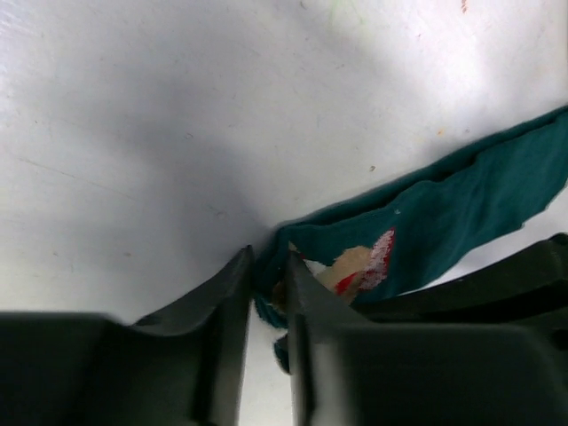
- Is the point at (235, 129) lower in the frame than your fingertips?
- No.
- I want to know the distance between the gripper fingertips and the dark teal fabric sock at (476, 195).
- About 13.5 cm from the dark teal fabric sock at (476, 195).
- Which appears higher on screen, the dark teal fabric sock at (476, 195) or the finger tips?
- The dark teal fabric sock at (476, 195) is higher in the camera image.
